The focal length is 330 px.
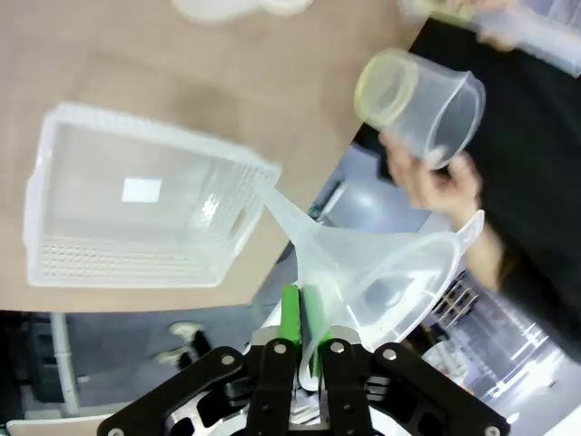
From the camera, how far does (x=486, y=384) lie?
3916 millimetres

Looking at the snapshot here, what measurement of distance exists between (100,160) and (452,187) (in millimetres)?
421

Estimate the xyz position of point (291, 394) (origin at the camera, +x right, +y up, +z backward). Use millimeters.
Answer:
(0, -47, -83)

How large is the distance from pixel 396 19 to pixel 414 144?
0.28 meters

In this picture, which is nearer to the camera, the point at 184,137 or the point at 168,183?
the point at 184,137

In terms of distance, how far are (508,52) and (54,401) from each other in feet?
6.63

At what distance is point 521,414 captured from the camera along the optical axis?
10.456 feet

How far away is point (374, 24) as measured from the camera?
42.4 cm

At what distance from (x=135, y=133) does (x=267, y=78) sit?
0.643 feet

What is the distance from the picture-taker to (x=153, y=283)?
42.3 centimetres

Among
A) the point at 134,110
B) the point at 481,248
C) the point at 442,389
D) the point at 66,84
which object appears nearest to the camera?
the point at 442,389

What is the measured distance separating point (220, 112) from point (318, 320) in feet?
1.14

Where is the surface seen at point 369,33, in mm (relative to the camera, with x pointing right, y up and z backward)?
(117, 288, -431)

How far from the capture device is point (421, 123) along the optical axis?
28.4cm

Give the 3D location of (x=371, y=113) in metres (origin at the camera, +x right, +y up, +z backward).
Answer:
(0.086, 0.119, -0.338)

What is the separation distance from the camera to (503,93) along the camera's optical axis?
398mm

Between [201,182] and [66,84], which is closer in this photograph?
[66,84]

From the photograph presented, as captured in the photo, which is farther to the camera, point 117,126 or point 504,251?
point 504,251

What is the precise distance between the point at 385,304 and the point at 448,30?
51.6 centimetres

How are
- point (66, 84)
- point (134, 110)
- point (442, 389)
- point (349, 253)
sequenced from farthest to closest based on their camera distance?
point (134, 110), point (66, 84), point (349, 253), point (442, 389)

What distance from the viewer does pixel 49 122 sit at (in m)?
0.22

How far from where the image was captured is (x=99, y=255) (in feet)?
1.30

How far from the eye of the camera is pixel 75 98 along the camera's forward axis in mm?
282
